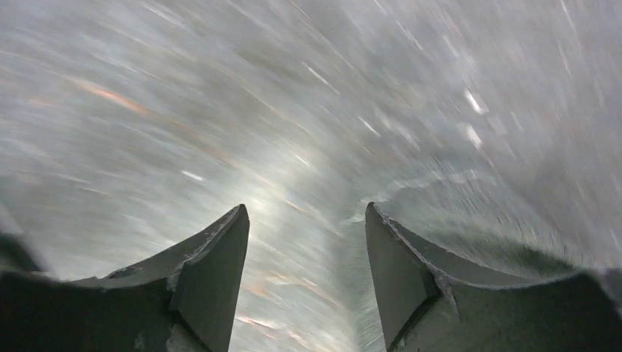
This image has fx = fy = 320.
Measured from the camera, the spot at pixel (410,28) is 244 mm away.
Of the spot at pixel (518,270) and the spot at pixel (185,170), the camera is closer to the spot at pixel (518,270).
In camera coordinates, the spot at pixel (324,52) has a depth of 256 mm.
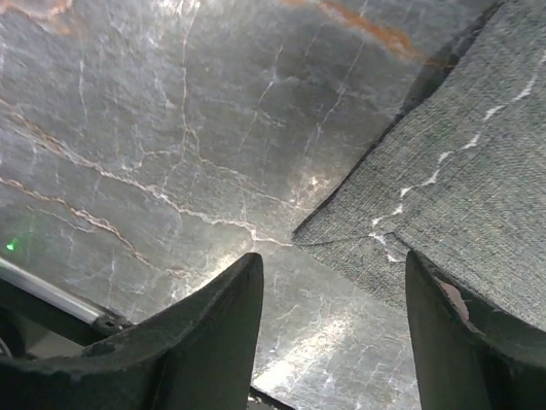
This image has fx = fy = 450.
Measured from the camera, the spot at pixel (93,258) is 191 mm away.
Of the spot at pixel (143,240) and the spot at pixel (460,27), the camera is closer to the spot at pixel (460,27).
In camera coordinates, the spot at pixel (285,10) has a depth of 126 mm.
